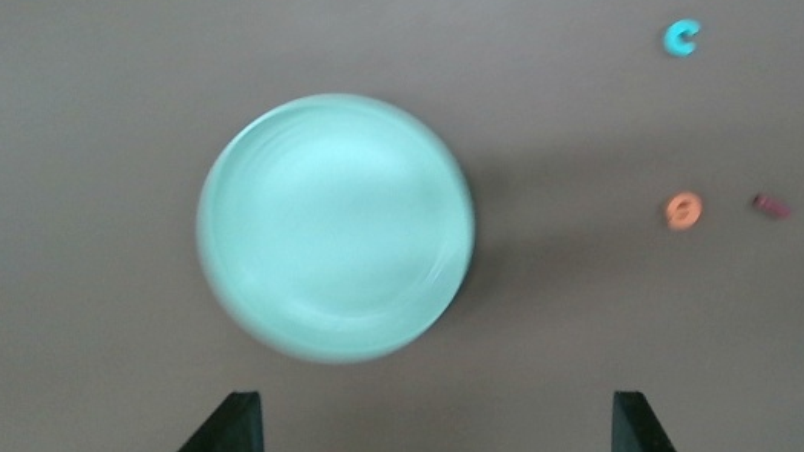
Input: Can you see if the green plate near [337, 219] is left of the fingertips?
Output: yep
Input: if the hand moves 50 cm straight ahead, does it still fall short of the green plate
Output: nope
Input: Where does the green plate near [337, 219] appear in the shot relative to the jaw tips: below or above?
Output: above
